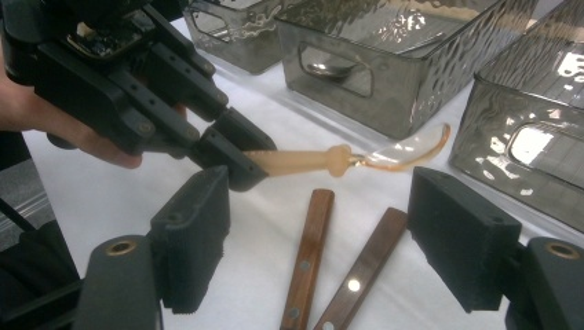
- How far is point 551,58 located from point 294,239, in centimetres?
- roughly 32.0 cm
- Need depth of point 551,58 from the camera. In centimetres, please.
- roughly 30.0 cm
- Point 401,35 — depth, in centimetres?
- roughly 38.7 cm
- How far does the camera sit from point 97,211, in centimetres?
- roughly 24.1 cm
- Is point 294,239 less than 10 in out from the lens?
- yes
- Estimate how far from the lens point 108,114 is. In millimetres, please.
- roughly 132 mm
